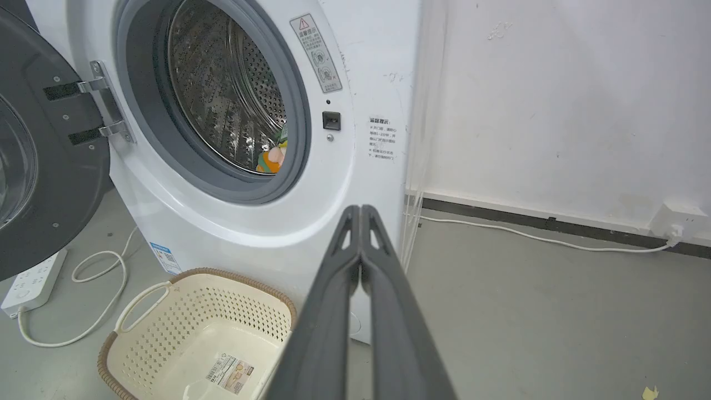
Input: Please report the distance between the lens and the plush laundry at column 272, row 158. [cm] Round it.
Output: approximately 59 cm
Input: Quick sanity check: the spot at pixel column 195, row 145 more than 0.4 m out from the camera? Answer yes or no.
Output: yes
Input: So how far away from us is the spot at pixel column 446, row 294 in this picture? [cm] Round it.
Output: approximately 68 cm
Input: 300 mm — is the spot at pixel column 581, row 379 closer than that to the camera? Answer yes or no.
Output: no
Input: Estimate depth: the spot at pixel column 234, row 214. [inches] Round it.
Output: approximately 20 in
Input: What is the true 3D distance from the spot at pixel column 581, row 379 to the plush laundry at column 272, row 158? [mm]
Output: approximately 768 mm
